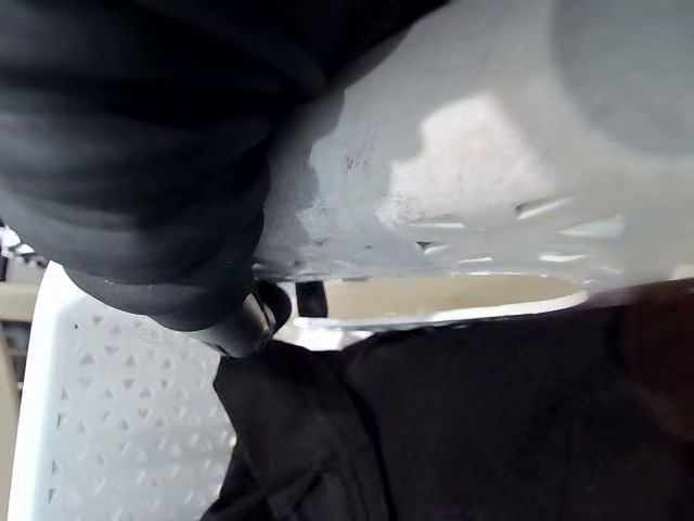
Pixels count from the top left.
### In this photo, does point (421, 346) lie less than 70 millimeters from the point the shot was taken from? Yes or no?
no

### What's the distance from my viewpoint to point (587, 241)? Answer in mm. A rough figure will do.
~64 millimeters

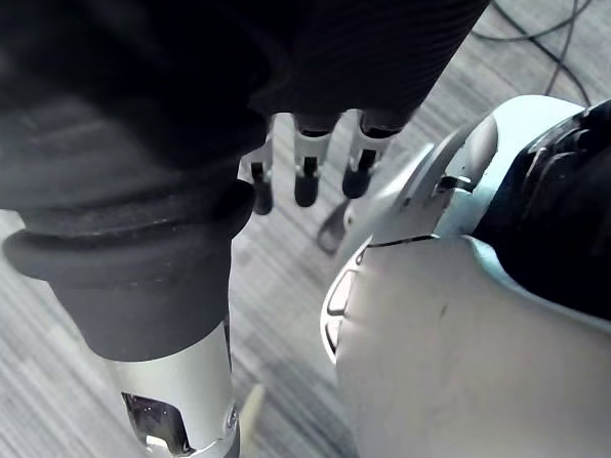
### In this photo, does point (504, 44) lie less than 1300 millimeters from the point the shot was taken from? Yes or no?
yes

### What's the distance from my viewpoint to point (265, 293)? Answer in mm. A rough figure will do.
~610 millimeters

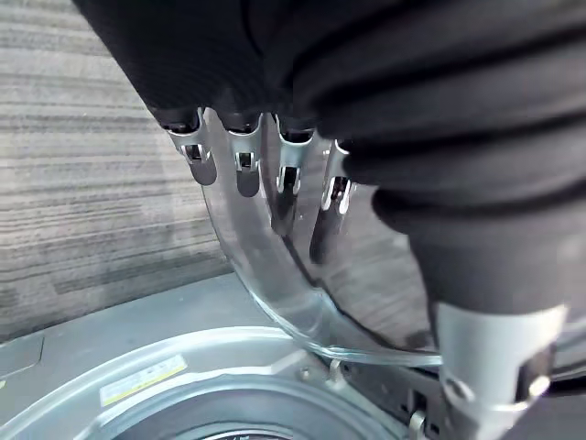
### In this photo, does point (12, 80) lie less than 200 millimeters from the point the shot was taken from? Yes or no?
no

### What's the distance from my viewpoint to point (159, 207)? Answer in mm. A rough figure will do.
~526 millimeters

